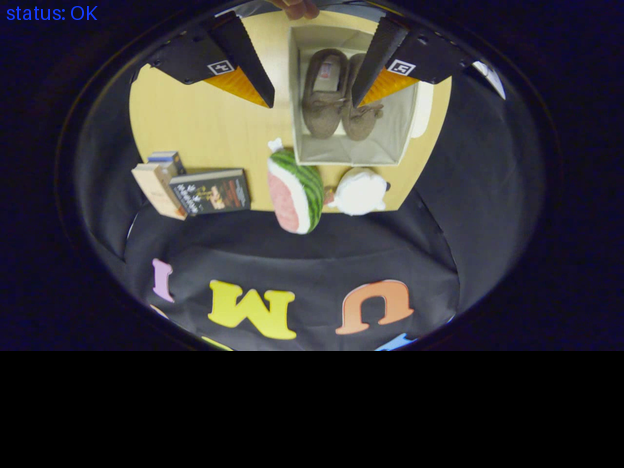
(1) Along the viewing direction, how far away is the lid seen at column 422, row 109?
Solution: 32.6 cm
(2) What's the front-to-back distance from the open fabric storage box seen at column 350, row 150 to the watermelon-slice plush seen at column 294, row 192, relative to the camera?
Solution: 6.1 cm
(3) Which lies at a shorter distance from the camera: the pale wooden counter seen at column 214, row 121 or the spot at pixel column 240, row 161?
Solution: the pale wooden counter seen at column 214, row 121
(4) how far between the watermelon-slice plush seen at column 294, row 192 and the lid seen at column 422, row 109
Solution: 45.1 cm
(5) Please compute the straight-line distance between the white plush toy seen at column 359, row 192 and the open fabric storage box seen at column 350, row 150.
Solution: 17.0 cm
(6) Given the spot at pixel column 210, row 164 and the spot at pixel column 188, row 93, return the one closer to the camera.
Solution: the spot at pixel column 188, row 93
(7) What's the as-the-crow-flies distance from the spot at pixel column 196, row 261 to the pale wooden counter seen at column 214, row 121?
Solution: 67.6 cm
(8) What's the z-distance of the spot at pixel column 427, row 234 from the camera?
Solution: 57.7 cm
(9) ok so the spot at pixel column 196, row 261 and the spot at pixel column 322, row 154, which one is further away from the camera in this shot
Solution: the spot at pixel column 196, row 261
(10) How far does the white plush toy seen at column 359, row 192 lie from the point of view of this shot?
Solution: 41.5 cm
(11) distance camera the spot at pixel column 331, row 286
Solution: 44.0 cm
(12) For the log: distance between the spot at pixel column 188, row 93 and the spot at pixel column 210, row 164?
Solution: 27.5 cm
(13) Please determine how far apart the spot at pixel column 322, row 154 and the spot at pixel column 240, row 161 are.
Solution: 28.6 cm
